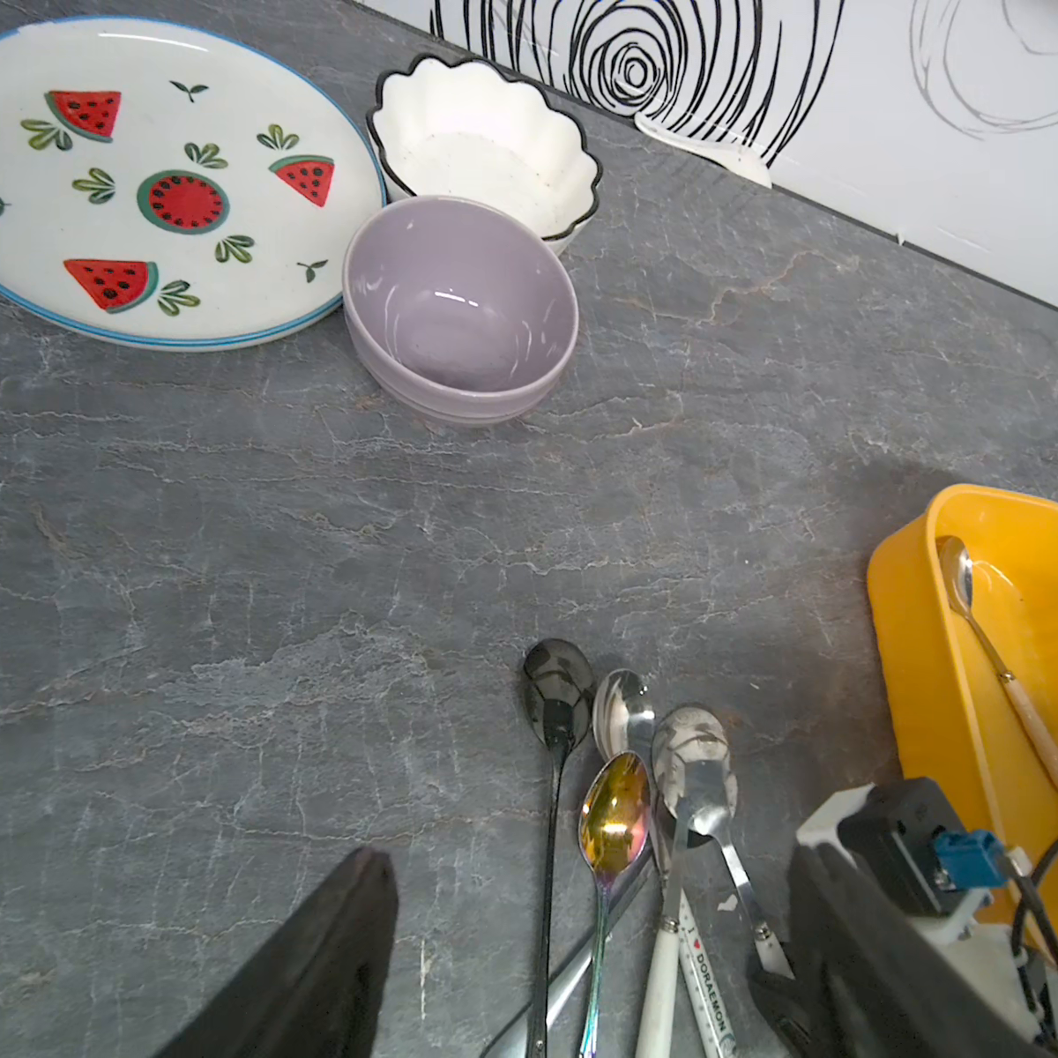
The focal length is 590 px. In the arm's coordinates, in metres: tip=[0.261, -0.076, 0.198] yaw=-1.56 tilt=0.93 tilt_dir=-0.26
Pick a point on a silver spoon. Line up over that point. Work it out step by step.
Silver spoon: at (692, 747)
Where the gripper would land: (439, 833)
Error right in the picture ~ 0.123 m
Error up in the picture ~ 0.038 m
Picture right, in the arm's axes = (cos(yaw), sin(yaw)) = (cos(-1.56), sin(-1.56)) = (0.011, -1.000)
Picture up, in the arm's axes = (-sin(yaw), cos(yaw)) = (1.000, 0.011)
Move = error right * picture right + error up * picture up = 0.123 * (0.011, -1.000) + 0.038 * (1.000, 0.011) = (0.039, -0.123) m
Goal = tip + move = (0.261, -0.076) + (0.039, -0.123) = (0.300, -0.199) m
Distance to move = sqrt(0.039**2 + (-0.123)**2) = 0.129 m
Lined up before moving (within 0.02 m)? 0.129 >= 0.02, so no
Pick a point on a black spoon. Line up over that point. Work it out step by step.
Black spoon: at (556, 666)
Where the gripper would land: (439, 833)
Error right in the picture ~ 0.051 m
Error up in the picture ~ 0.072 m
Picture right, in the arm's axes = (cos(yaw), sin(yaw)) = (cos(-1.56), sin(-1.56)) = (0.011, -1.000)
Picture up, in the arm's axes = (-sin(yaw), cos(yaw)) = (1.000, 0.011)
Move = error right * picture right + error up * picture up = 0.051 * (0.011, -1.000) + 0.072 * (1.000, 0.011) = (0.073, -0.050) m
Goal = tip + move = (0.261, -0.076) + (0.073, -0.050) = (0.334, -0.126) m
Distance to move = sqrt(0.073**2 + (-0.050)**2) = 0.088 m
Lined up before moving (within 0.02 m)? 0.088 >= 0.02, so no
